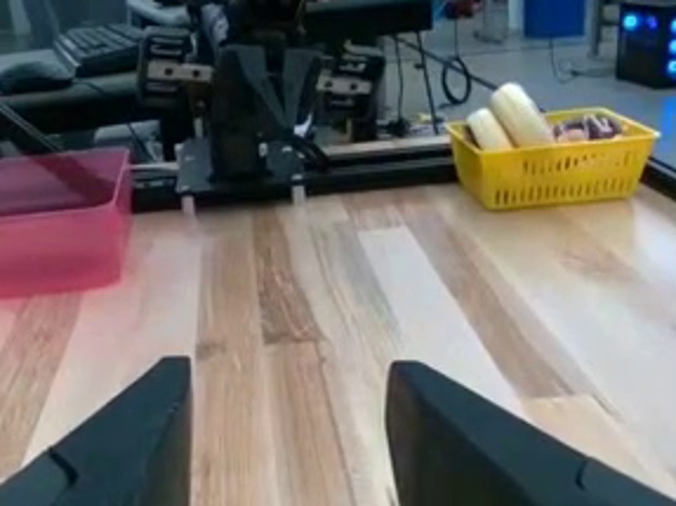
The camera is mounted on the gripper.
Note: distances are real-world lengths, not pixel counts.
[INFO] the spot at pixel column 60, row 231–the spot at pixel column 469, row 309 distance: 299 millimeters
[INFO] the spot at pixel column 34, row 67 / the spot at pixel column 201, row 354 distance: 763 millimeters
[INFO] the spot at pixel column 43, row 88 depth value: 1041 millimeters
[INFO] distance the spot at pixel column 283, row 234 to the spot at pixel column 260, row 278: 93 millimeters
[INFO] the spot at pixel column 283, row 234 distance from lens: 670 millimeters
